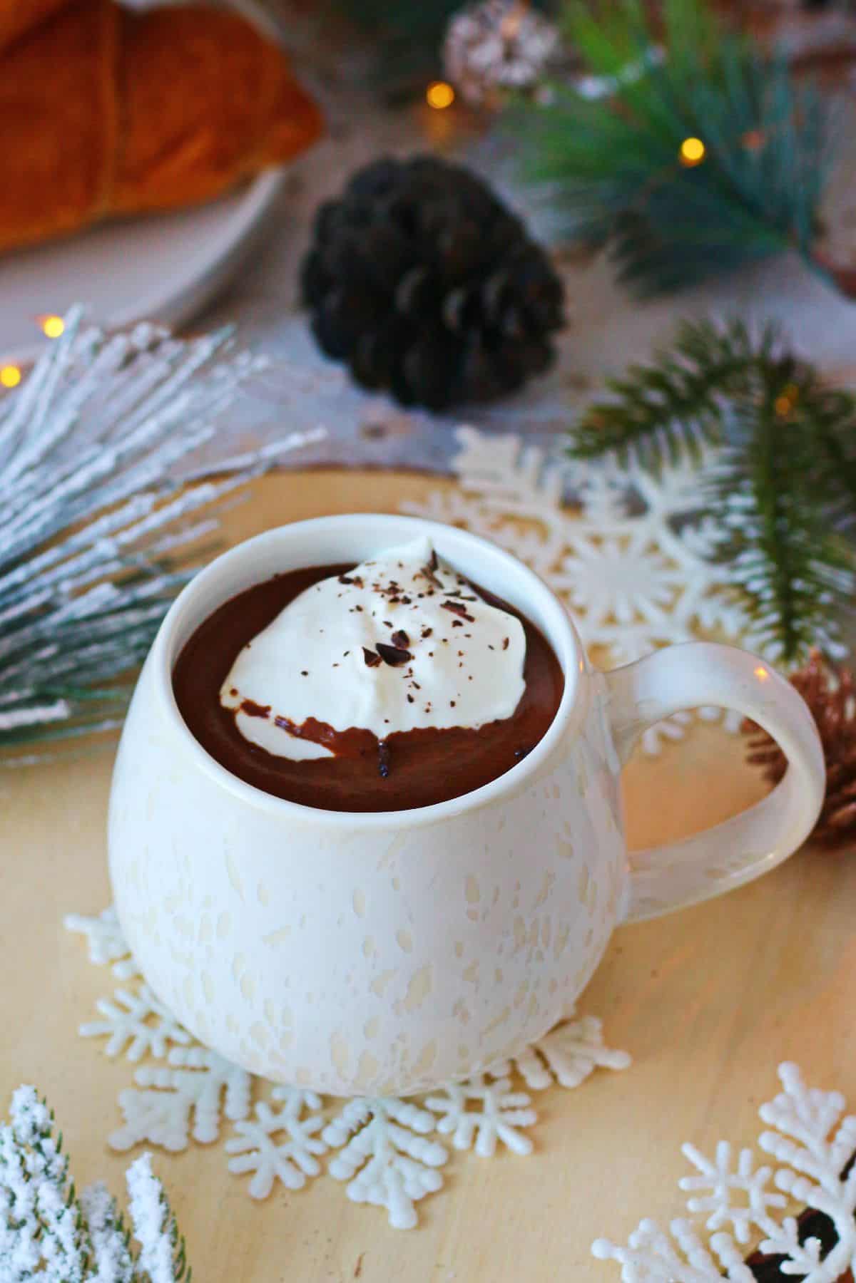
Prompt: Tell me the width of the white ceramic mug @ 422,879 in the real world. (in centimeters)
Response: 12.2 cm

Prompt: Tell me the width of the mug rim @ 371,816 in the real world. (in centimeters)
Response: 7.4 cm

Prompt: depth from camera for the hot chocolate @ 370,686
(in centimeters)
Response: 35.5 cm

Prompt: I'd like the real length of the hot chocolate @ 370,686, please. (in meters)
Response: 0.068 m

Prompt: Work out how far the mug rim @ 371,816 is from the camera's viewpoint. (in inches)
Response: 13.2 in

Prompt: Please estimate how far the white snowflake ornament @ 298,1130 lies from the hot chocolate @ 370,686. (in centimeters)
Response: 8.6 cm

